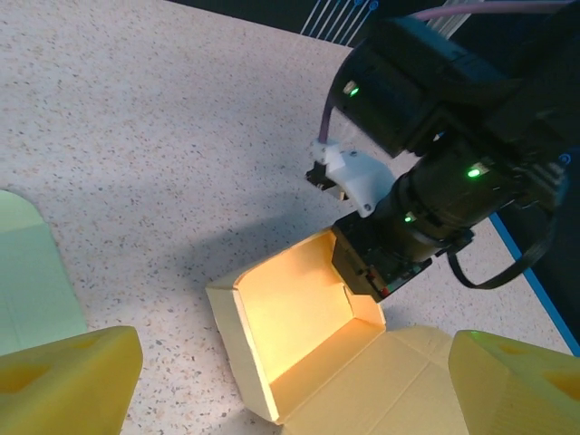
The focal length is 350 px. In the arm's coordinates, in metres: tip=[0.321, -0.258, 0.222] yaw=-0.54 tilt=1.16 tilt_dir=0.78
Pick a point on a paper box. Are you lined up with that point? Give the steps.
Paper box: pixel (319, 369)
Going straight down, the gripper lands at: (147, 417)
Offset right in the image: about 0.127 m
Offset up in the image: about 0.042 m
Image right, in the arm's axes = (cos(yaw), sin(yaw)) = (cos(-0.54), sin(-0.54)) = (0.858, -0.514)
Image up, in the arm's axes = (-sin(yaw), cos(yaw)) = (0.514, 0.858)
Move = offset right * image right + offset up * image up = 0.127 * (0.858, -0.514) + 0.042 * (0.514, 0.858) = (0.131, -0.029) m
New position = tip + move = (0.321, -0.258) + (0.131, -0.029) = (0.452, -0.287) m
Length of the move = sqrt(0.131^2 + (-0.029)^2) = 0.134 m
Lined up (within 0.02 m)? 0.134 >= 0.02, so no
